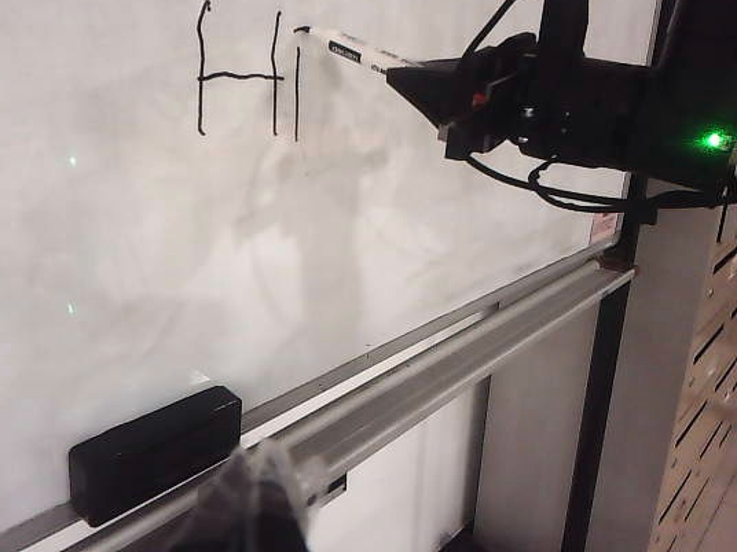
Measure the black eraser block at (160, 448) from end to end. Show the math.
Physical size ≈ 12.8 cm
Edges: (71, 493), (241, 408)
Size in the image = √((241 − 71)² + (493 − 408)²) = 190 px
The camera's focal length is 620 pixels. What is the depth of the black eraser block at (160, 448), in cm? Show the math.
Distance from the camera = focal length × physical size ÷ size in the image = 620 × 12.8 ÷ 190 = 41.8 cm
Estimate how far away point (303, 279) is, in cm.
53.0
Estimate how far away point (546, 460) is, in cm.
138.1
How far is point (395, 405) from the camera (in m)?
0.608
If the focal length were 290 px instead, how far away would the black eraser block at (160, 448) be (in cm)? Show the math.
Distance from the camera = focal length × physical size ÷ size in the image = 290 × 12.8 ÷ 190 = 19.5 cm
